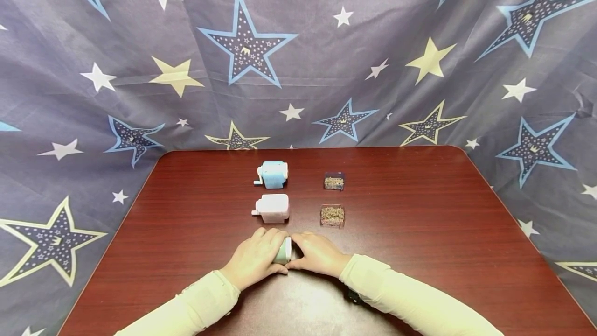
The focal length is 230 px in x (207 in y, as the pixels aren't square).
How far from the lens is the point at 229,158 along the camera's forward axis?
76.8 centimetres

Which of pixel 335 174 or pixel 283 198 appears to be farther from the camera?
pixel 335 174

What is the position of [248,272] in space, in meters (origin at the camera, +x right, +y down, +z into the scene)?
(-0.100, 0.203, 0.396)

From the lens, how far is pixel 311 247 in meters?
0.436

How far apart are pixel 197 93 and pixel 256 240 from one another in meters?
0.435

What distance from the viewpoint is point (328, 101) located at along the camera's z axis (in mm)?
585

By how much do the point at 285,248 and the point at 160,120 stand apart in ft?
1.713

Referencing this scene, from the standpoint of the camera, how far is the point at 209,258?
20.43 inches

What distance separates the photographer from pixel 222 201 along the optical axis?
62.4 centimetres

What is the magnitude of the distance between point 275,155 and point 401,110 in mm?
416

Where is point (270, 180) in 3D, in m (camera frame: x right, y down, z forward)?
(-0.095, 0.039, 0.614)

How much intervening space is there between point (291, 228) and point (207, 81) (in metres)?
0.454

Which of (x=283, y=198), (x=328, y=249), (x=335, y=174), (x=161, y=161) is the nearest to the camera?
(x=328, y=249)

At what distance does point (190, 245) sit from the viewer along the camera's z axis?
0.538m

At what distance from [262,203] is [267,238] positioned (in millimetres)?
115

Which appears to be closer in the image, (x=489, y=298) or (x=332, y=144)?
(x=489, y=298)

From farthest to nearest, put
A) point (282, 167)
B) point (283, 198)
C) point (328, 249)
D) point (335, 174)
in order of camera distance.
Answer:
point (335, 174), point (282, 167), point (283, 198), point (328, 249)

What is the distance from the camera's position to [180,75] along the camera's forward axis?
1.735 feet

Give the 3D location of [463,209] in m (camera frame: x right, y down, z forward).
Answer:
(0.419, 0.121, 0.604)

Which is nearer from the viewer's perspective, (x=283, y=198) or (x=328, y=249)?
(x=328, y=249)

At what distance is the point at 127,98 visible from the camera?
0.544 meters

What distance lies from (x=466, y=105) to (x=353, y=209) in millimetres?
457

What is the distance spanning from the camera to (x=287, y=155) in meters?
0.763
